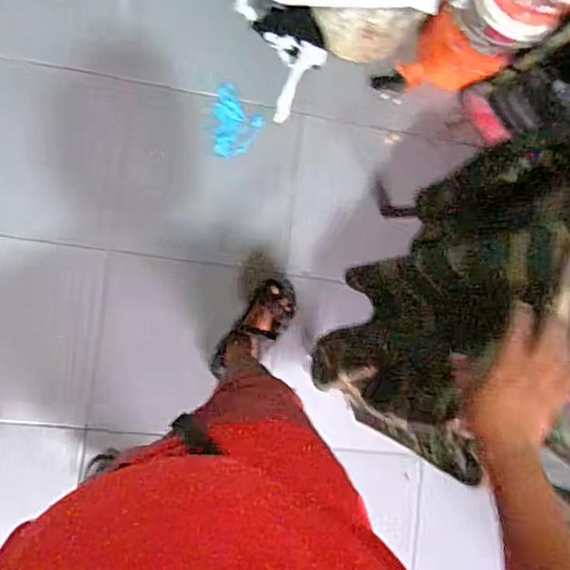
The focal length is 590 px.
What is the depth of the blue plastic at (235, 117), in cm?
144.0
